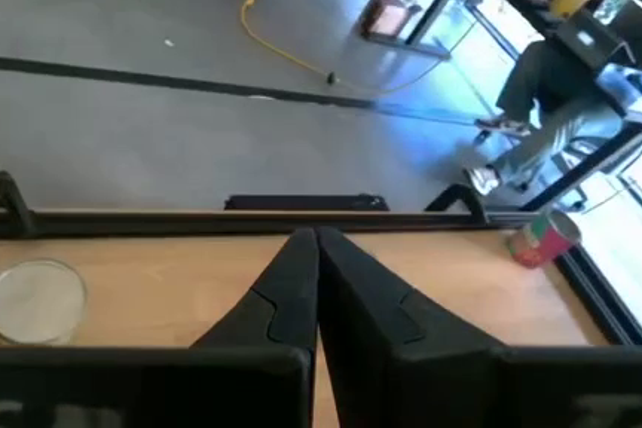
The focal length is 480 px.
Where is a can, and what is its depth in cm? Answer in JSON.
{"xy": [549, 235], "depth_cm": 71.6}
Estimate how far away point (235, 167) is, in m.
1.80
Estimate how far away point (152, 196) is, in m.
1.58
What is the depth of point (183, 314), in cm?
48.4
